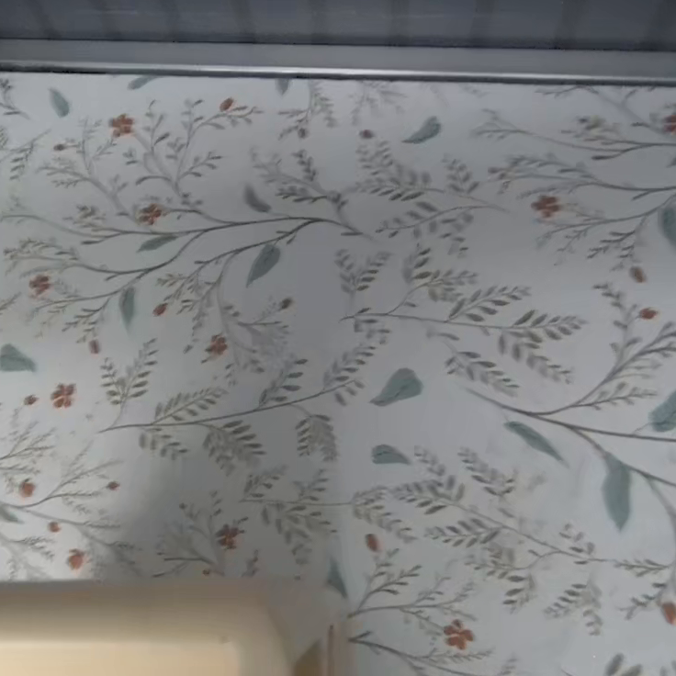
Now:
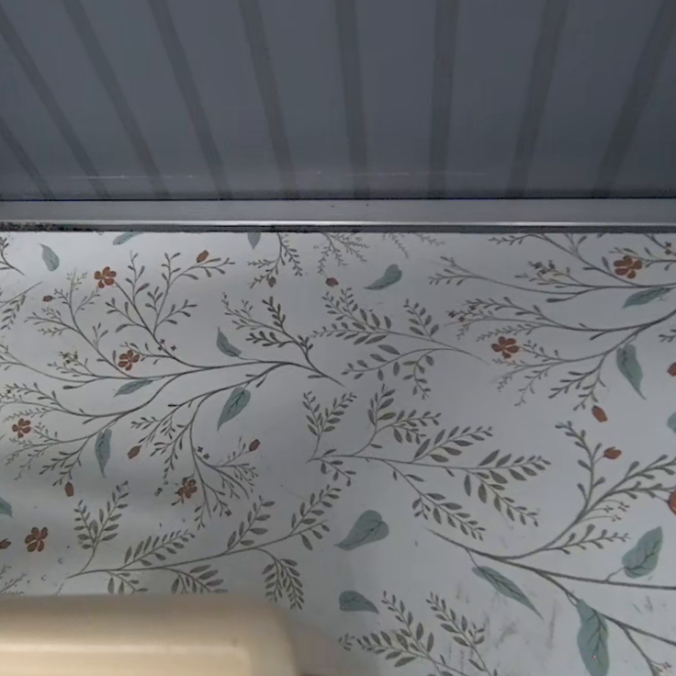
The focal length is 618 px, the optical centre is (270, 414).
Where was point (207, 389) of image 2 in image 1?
[235, 246]
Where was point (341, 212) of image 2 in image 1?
[376, 58]
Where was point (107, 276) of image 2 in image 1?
[124, 123]
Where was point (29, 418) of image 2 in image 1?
[48, 274]
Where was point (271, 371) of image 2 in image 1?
[302, 228]
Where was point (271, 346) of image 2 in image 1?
[302, 202]
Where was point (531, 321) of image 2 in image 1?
[574, 178]
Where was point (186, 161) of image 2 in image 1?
out of view
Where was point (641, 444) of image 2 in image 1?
out of view
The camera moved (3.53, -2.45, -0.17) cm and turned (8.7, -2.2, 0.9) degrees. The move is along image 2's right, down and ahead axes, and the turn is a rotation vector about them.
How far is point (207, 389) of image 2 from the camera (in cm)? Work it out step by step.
In image 1: (235, 246)
Lens distortion: small, but non-square pixels can throw off triangulation
Depth: about 42.7 cm
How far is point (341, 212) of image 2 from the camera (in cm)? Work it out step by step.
In image 1: (376, 58)
Lens distortion: small, but non-square pixels can throw off triangulation
Depth: about 45.8 cm
